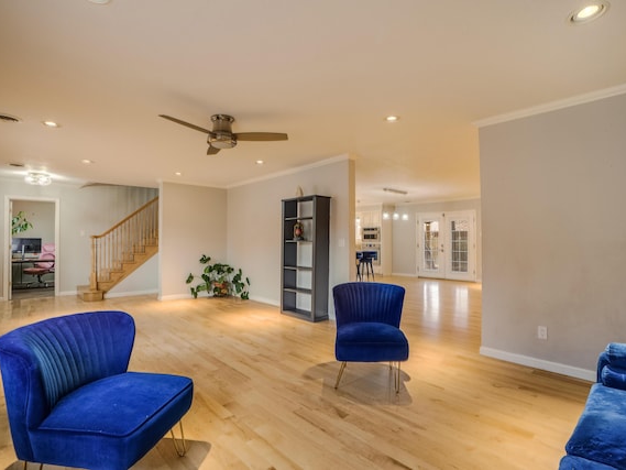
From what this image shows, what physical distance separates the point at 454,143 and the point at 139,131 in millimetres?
4056

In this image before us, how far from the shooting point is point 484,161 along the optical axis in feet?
11.9

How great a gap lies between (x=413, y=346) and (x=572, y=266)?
187cm

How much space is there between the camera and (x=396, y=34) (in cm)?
211

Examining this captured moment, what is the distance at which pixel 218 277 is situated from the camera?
7.80m

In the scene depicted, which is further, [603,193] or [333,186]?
[333,186]

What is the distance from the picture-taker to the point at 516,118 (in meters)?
3.38

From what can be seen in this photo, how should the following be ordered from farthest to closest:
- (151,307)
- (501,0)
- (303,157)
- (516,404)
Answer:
(151,307) → (303,157) → (516,404) → (501,0)

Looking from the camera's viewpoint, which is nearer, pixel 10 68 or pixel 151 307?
pixel 10 68

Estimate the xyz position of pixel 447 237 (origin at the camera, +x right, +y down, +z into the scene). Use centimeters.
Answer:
(427, 7, 1043)

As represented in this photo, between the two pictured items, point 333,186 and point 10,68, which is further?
point 333,186

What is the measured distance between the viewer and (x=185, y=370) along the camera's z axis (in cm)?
333

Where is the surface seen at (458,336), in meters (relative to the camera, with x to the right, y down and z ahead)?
(1.94, 1.35, 4.37)

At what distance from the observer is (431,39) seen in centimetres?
215

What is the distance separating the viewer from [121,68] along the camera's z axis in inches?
102

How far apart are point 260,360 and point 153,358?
46.6 inches

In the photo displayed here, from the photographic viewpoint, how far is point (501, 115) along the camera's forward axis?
11.2 ft

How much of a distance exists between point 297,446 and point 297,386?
2.81 feet

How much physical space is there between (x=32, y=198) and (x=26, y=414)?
7891mm

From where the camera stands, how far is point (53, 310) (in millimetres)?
6156

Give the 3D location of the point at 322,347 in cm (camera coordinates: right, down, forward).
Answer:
(12, 135, 400)

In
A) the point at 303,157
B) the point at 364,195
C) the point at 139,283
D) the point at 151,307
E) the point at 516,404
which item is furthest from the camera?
the point at 364,195

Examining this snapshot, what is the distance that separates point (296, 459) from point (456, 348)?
2.64 m
